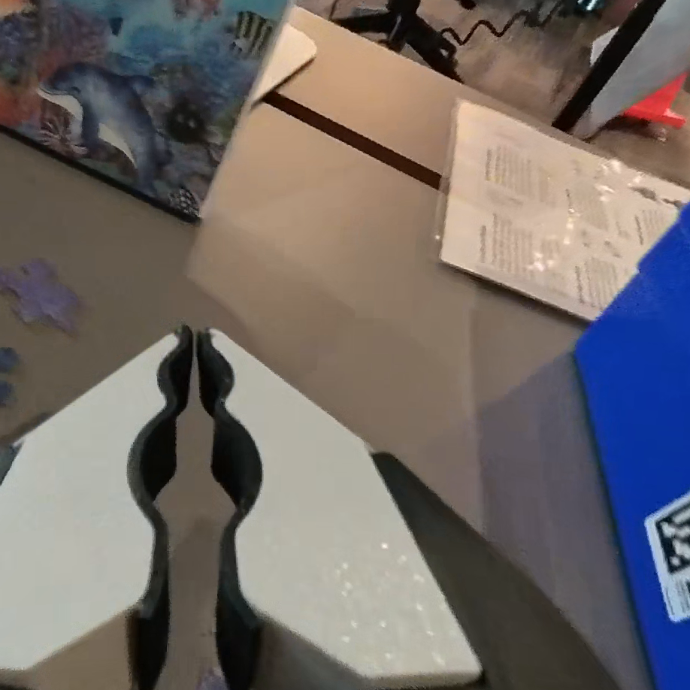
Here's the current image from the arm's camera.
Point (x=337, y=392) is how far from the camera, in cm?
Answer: About 26.9 cm
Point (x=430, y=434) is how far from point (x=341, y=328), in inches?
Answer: About 2.5 in
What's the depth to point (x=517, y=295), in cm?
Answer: About 37.2 cm
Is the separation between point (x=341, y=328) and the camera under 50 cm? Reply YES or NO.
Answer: YES
